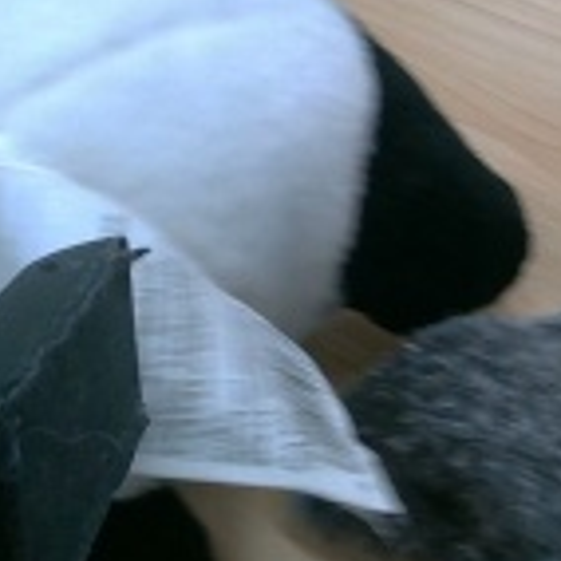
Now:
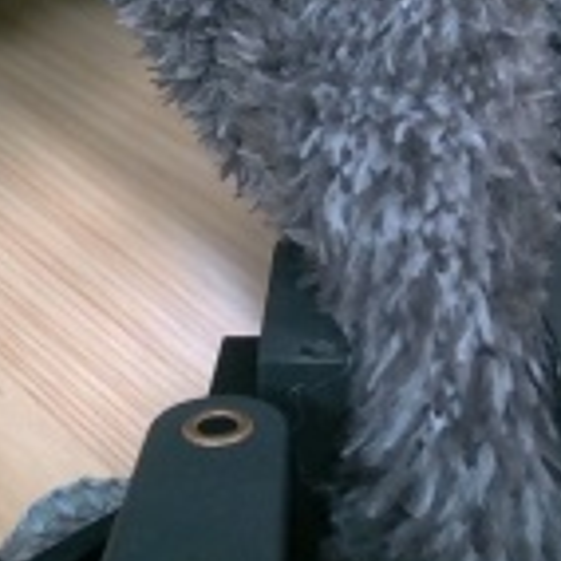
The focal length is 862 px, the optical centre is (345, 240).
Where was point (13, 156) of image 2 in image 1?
hidden
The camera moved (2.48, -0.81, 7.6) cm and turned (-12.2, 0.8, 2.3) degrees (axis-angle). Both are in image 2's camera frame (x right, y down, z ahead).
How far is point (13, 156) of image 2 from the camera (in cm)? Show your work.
Same point in image 1: hidden, so can't triangulate
Depth by eye ≈ 17.0 cm
